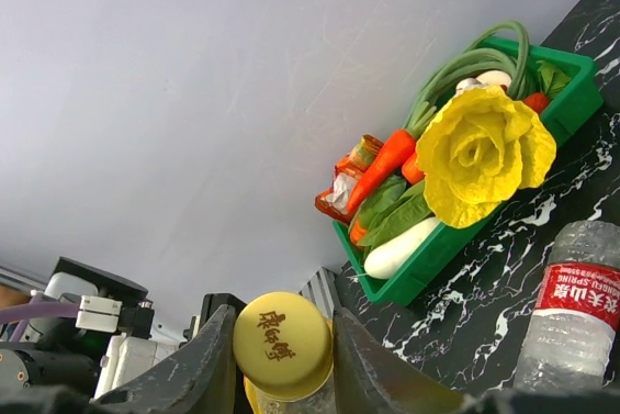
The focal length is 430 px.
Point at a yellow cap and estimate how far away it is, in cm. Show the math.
Pixel: (282, 339)
Opposite edges: (282, 292), (282, 399)
Apparent size = 399 − 292 = 107 px
Physical size ≈ 3.3 cm
Depth = focal length × physical size ÷ apparent size = 430 × 3.3 ÷ 107 = 13.3 cm
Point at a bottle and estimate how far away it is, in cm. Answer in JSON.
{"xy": [567, 343], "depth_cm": 35.8}
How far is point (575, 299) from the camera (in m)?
0.363
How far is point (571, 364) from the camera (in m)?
0.354
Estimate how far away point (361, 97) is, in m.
0.678
